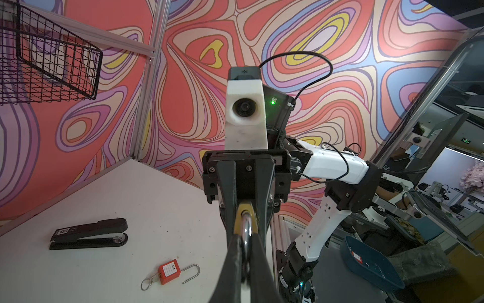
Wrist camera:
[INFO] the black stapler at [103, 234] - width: 61 mm
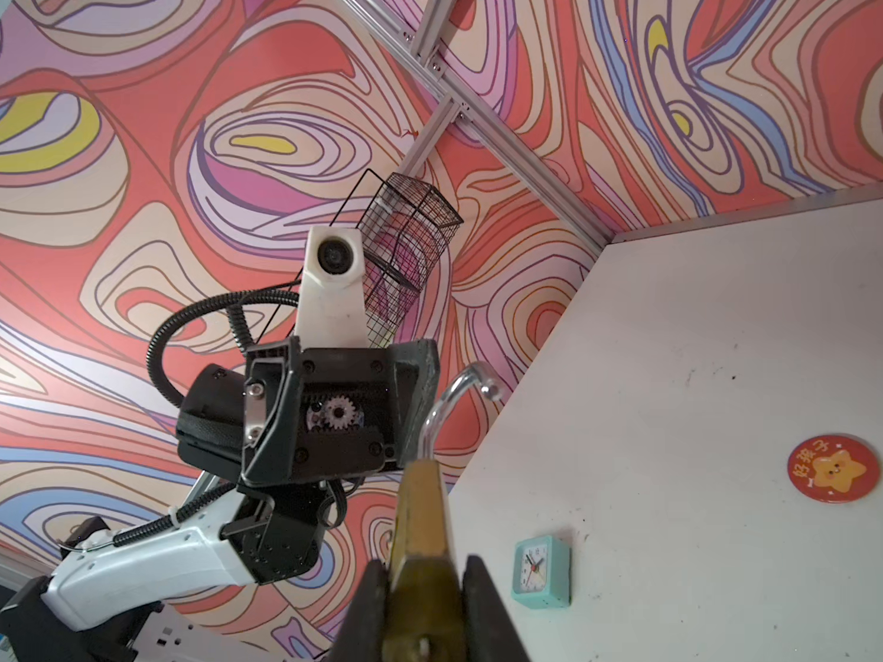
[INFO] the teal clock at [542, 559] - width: 64 mm
